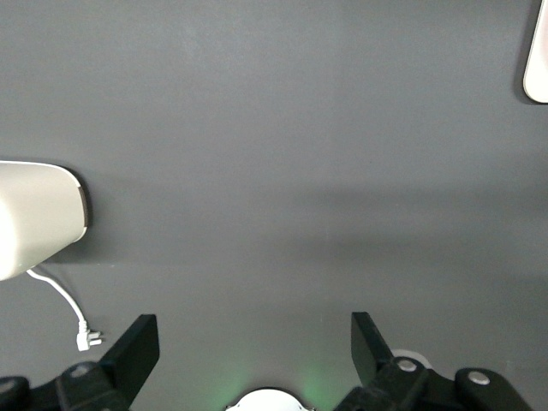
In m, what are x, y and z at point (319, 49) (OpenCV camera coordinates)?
(0.062, -0.229, 0.473)

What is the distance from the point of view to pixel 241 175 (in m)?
0.534

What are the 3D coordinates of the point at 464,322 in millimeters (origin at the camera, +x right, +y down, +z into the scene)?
(344, 207, 602)

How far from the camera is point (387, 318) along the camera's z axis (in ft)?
1.987

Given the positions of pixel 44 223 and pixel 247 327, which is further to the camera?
pixel 247 327

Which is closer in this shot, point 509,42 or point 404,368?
point 404,368

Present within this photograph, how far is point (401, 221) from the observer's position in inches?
21.57

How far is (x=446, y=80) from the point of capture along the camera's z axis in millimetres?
479

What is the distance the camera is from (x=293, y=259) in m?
0.576

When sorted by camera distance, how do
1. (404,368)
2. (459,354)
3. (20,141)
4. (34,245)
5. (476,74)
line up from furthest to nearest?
(459,354)
(20,141)
(476,74)
(34,245)
(404,368)

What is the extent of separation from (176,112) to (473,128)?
452 millimetres

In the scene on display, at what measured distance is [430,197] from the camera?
0.534m

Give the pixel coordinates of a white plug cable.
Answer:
(84,337)

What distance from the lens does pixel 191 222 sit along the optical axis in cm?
56.3

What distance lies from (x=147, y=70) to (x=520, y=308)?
0.743 m

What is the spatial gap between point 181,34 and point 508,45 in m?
0.463

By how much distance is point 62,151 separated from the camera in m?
0.533

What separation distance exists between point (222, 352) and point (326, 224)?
1.075 feet
